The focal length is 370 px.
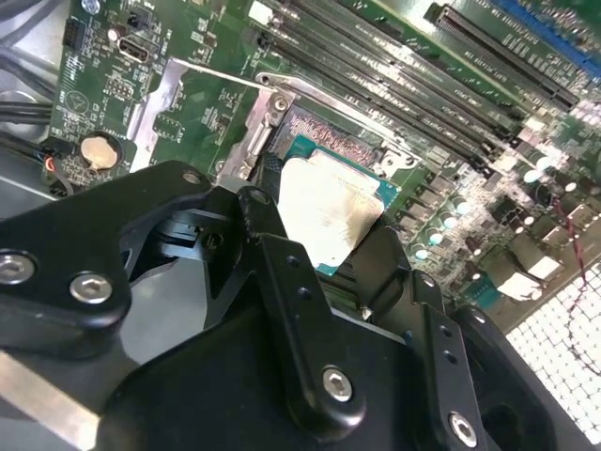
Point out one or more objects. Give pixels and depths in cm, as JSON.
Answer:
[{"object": "cpu cover", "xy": [154, 104], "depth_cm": 15.5}]

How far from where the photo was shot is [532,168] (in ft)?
0.706

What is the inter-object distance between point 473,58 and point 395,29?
0.046 meters

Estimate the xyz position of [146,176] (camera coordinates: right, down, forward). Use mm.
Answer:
(-39, -12, 94)

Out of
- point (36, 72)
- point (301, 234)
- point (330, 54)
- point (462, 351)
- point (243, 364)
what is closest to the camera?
point (243, 364)

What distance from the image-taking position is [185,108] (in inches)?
8.02

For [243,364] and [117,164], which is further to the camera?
[117,164]

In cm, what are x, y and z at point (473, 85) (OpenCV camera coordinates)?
(9.2, -7.2, 19.4)

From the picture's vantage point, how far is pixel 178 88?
0.649 ft

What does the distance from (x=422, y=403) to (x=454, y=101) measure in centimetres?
17.2

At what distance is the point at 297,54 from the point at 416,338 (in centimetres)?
15.1

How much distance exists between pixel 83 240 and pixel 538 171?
243mm

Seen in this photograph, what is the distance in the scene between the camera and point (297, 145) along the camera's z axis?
135 millimetres

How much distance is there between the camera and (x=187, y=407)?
0.055 m

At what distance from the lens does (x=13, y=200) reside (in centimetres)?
21.0

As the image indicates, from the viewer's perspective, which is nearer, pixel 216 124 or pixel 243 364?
pixel 243 364

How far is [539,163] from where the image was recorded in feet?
0.693

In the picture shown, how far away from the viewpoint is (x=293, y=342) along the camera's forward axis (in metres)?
0.066
